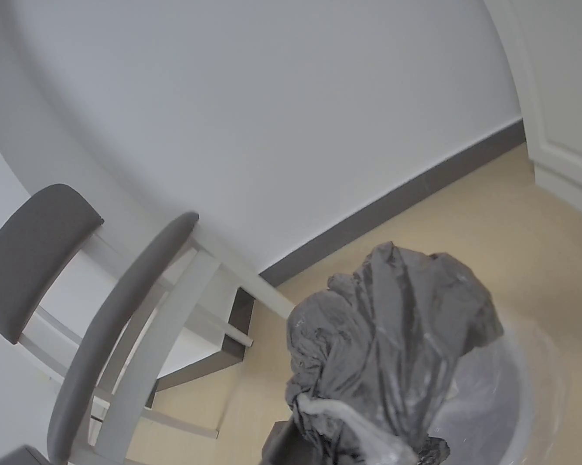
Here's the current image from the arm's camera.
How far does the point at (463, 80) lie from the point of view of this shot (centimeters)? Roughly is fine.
47 centimeters
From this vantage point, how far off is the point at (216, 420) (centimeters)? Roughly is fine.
57 centimeters
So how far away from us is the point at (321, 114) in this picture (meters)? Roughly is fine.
0.58 meters
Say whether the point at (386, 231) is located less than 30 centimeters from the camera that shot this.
No
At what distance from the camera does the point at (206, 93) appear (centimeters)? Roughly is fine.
57 centimeters
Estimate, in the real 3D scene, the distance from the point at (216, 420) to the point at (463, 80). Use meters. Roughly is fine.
1.29 meters
